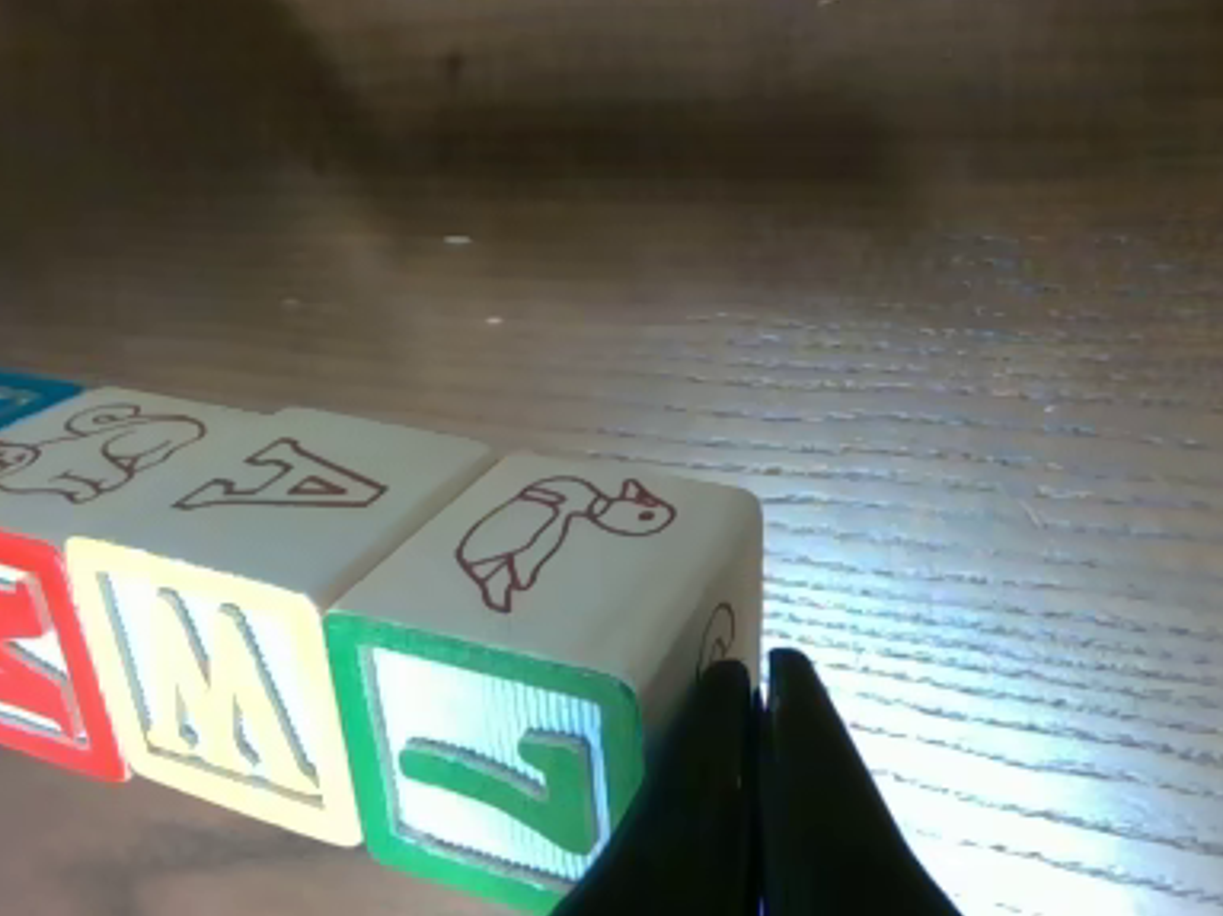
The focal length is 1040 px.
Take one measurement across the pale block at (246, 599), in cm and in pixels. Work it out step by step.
Actual size: about 4.1 cm
Endpoints: (181, 788), (310, 414)
Size in pixels = sqrt((310 - 181)^2 + (788 - 414)^2) = 396 px
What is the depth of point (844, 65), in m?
0.180
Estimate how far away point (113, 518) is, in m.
0.100
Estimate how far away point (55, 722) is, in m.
0.107
